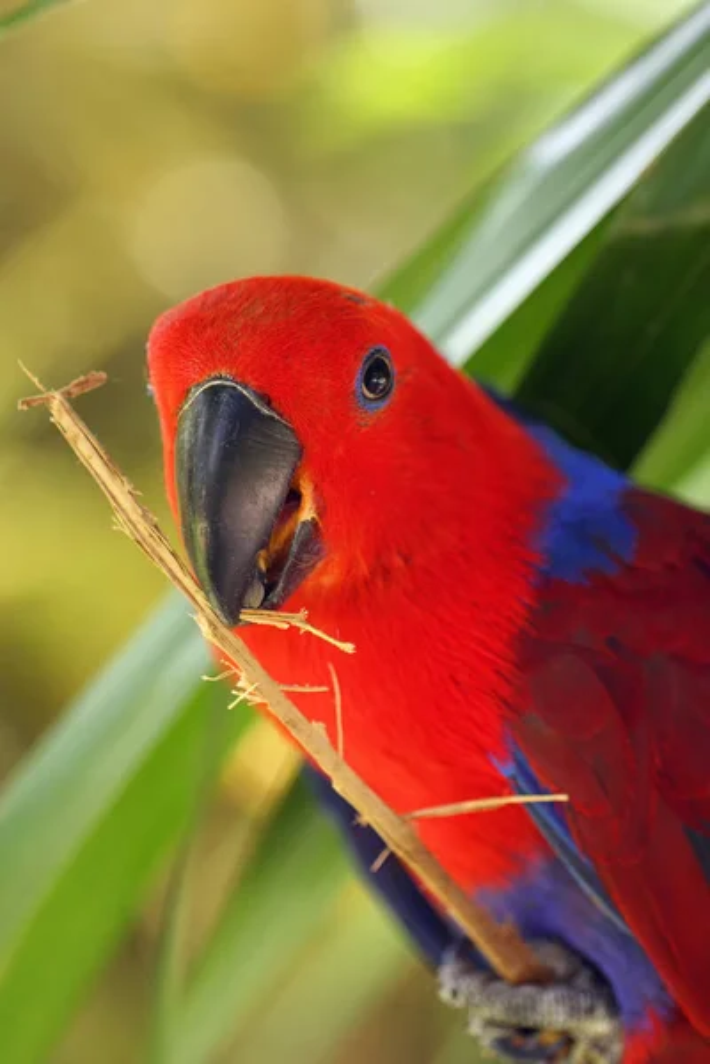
the wooden stick at (x=281, y=706) camera range (cm)	30.3
the spot at (x=315, y=885) distance from lens (cm)	42.0
the spot at (x=398, y=749) depth (cm)	37.5
the spot at (x=584, y=281) depth value (cm)	38.4
